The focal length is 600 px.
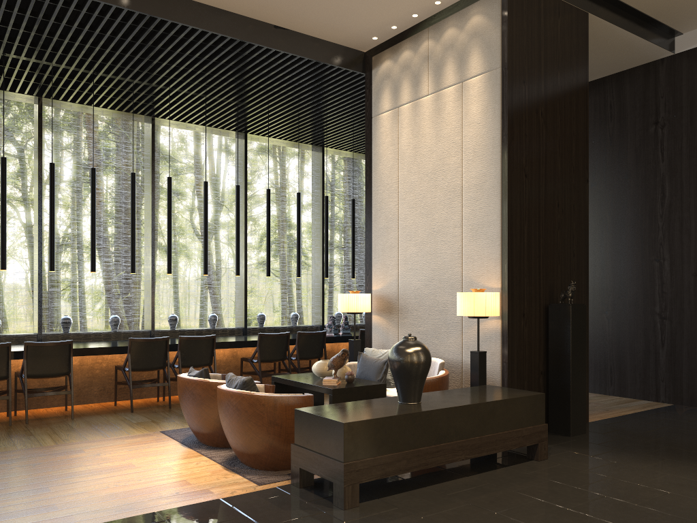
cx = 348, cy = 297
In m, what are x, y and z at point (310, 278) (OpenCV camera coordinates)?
(-0.66, -0.33, 10.54)

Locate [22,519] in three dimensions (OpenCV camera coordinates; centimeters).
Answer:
(-186, 127, 344)

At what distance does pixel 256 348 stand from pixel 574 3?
5252 mm

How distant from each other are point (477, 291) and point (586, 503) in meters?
2.12

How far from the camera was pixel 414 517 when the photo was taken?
3468mm

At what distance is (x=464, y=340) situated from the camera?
5873mm

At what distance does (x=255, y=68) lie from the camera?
7.02 meters

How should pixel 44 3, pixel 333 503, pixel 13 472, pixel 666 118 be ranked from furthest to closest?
pixel 666 118 → pixel 44 3 → pixel 13 472 → pixel 333 503

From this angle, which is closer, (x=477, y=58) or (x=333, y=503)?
(x=333, y=503)

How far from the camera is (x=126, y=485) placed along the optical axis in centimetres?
408

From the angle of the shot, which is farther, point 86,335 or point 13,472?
point 86,335

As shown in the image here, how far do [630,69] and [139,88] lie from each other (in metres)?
6.22

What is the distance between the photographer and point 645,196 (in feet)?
24.5

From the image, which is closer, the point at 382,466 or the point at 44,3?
the point at 382,466

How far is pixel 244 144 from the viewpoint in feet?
32.0

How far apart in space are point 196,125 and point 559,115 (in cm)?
564

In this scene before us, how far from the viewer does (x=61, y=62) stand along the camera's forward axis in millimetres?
6907

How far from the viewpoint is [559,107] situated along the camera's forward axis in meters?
5.87

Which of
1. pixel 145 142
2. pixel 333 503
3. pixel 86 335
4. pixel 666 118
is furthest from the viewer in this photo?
pixel 145 142

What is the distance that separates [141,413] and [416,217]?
12.1ft

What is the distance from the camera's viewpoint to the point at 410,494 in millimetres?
3877

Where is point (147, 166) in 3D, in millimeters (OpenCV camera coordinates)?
(-2966, -1926, 8884)

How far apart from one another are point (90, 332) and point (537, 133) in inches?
251
